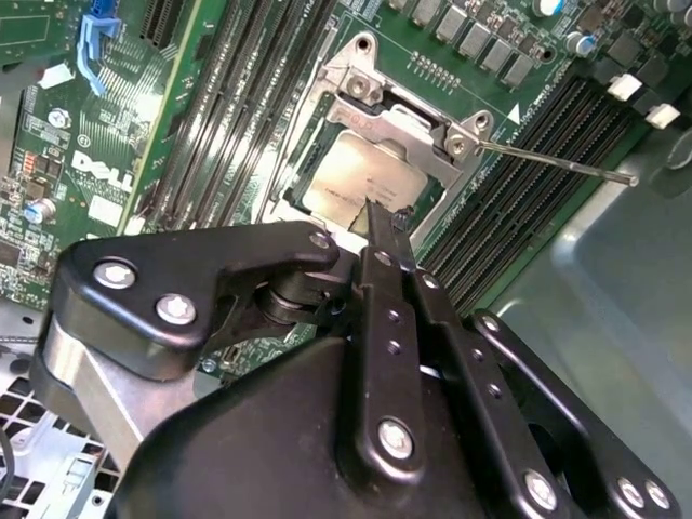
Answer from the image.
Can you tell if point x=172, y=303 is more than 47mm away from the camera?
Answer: Yes.
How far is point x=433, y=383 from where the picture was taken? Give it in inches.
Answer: 3.6in.
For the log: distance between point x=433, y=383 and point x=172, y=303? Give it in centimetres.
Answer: 5.5cm.
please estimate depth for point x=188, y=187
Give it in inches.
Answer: 7.2in.
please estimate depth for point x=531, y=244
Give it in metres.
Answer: 0.201m.
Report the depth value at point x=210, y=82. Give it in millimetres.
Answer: 161mm.
